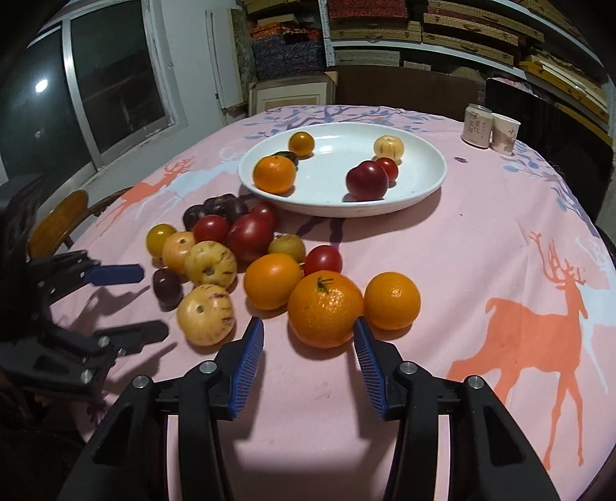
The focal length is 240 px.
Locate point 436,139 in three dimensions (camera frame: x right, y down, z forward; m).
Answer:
(0.257, -0.250, 0.384)

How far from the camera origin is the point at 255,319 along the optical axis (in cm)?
11.6

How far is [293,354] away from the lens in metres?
0.140

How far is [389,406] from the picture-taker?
0.201 feet

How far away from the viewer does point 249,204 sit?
0.262 m

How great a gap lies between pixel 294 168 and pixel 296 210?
6.0cm

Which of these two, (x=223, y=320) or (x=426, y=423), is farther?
(x=223, y=320)

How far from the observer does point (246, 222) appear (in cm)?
18.3

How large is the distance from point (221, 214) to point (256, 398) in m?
0.165

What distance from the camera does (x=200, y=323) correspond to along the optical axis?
13.2 centimetres

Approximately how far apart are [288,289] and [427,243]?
0.128 metres

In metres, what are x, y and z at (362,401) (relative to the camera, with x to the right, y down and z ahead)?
(0.029, 0.077, 0.113)

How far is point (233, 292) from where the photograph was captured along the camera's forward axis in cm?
17.8

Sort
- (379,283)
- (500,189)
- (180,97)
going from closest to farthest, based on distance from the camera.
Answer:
(379,283)
(500,189)
(180,97)

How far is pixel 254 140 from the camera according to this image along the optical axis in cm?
43.7

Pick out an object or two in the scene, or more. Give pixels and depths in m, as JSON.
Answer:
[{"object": "big stemmed orange", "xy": [325, 308], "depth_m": 0.119}]

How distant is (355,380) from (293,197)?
0.194 meters

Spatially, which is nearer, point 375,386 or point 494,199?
point 375,386
